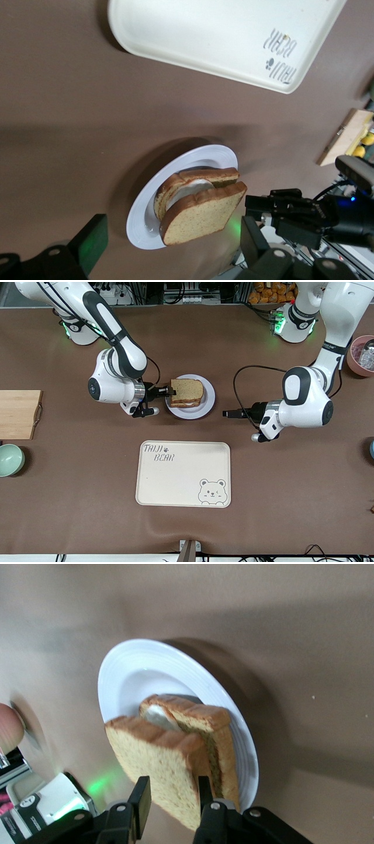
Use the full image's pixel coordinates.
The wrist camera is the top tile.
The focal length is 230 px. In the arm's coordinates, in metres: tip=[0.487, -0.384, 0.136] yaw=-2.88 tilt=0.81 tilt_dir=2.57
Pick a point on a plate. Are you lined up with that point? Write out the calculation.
Plate: pixel (139, 228)
Going straight down, the gripper lands at: (105, 135)
Gap right in the picture ≈ 0.005 m
Gap up in the picture ≈ -0.161 m
Picture right, in the arm's axes = (cos(yaw), sin(yaw)) = (cos(-2.88), sin(-2.88)) = (-0.966, -0.259)
Picture up, in the arm's axes = (-sin(yaw), cos(yaw)) = (0.259, -0.966)
Move = gap right * picture right + gap up * picture up = 0.005 * (-0.966, -0.259) + (-0.161) * (0.259, -0.966) = (-0.047, 0.154) m
Target = tip + move = (0.487, -0.384) + (-0.047, 0.154) = (0.440, -0.230) m
Length of the move = sqrt((-0.047)^2 + 0.154^2) = 0.161 m
Lined up (within 0.02 m)? 0.161 >= 0.02, so no
